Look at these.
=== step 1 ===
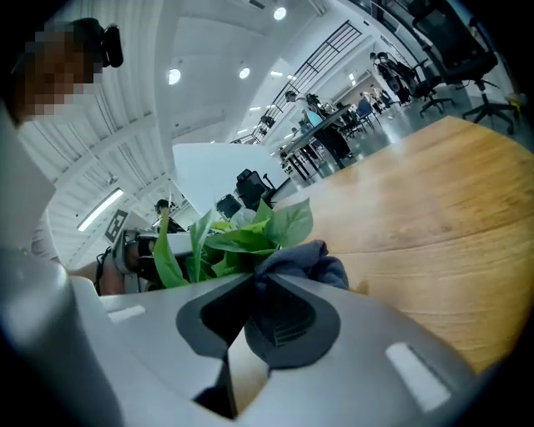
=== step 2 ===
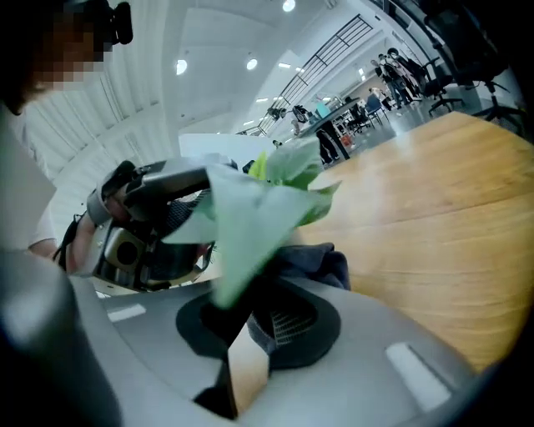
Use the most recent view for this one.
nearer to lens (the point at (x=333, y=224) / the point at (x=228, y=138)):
The point at (x=333, y=224)
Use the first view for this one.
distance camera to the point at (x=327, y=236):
26.7 cm
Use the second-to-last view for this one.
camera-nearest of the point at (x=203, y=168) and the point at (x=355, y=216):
The point at (x=355, y=216)
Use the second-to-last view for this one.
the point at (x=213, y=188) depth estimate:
333.2 cm
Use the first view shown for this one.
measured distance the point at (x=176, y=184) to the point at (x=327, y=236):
353.3 cm
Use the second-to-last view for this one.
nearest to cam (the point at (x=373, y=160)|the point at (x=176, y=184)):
The point at (x=373, y=160)
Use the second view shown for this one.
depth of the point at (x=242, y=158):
409.7 cm
